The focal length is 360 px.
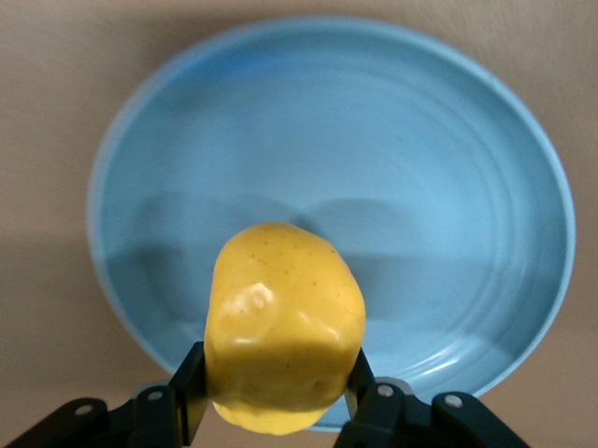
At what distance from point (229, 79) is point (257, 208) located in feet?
0.186

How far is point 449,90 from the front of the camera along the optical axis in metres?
0.134

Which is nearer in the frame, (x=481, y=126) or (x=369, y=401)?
(x=369, y=401)

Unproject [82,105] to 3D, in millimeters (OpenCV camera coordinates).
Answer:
(-97, -53, 159)

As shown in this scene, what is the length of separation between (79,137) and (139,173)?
0.122ft

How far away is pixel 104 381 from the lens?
24.5cm

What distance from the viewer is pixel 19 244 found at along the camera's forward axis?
200mm

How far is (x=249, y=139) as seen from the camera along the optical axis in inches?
6.03

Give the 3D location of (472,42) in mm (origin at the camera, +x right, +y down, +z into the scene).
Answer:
(62, -66, 129)

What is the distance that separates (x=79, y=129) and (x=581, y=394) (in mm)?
292

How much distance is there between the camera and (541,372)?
0.638 ft

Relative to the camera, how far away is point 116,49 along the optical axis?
0.146 m

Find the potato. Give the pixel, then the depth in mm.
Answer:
[282,341], 122 mm

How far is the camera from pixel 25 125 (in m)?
0.166

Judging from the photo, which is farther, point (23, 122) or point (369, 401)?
point (23, 122)

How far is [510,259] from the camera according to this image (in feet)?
0.517

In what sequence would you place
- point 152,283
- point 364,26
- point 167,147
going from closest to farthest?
1. point 364,26
2. point 167,147
3. point 152,283

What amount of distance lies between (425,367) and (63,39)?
0.226 m

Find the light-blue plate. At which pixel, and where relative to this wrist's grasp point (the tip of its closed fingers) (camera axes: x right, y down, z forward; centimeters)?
(467, 168), offset (7.9, -8.3, -1.7)
